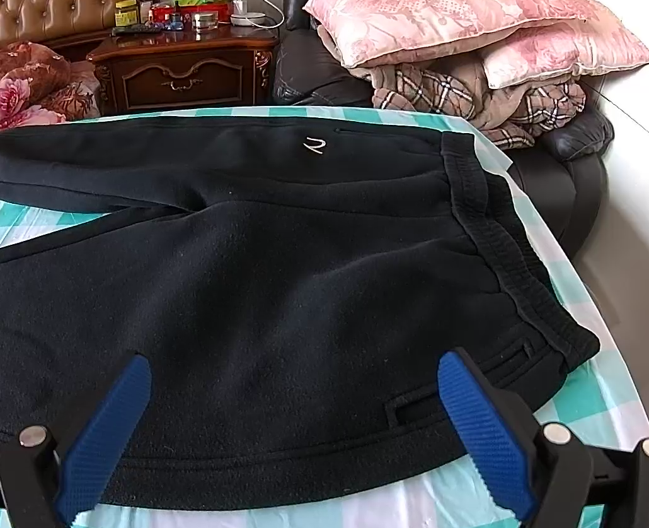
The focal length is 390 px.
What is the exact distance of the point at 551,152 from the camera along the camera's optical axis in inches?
33.13

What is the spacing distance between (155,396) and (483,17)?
806 mm

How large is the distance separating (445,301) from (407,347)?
57mm

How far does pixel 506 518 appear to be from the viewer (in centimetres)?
20.1

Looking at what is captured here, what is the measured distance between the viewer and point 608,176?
2.836 ft

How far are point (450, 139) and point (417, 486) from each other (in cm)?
41.6

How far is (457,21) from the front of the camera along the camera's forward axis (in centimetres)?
61.9

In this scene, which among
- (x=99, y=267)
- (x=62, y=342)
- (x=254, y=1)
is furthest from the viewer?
(x=254, y=1)

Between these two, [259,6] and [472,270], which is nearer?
[472,270]

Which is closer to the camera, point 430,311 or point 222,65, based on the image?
point 430,311

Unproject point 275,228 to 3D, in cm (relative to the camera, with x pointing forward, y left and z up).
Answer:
(34.0, 4.3, 3.2)

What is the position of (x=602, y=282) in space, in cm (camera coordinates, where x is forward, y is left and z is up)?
(91.4, -80.2, -6.1)

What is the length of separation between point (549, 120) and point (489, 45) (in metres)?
0.231

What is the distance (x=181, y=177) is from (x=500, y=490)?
0.372 metres

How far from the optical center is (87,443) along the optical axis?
6.9 centimetres

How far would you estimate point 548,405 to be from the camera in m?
0.254

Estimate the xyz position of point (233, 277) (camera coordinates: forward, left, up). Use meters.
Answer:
(0.308, 0.073, -0.011)

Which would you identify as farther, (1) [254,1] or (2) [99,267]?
(1) [254,1]

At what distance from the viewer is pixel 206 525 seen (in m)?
0.191

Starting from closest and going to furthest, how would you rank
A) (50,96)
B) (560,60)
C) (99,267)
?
1. (99,267)
2. (560,60)
3. (50,96)

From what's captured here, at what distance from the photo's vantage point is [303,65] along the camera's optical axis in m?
0.765

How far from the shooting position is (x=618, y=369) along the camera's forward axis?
275 mm

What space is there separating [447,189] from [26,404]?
43.6cm
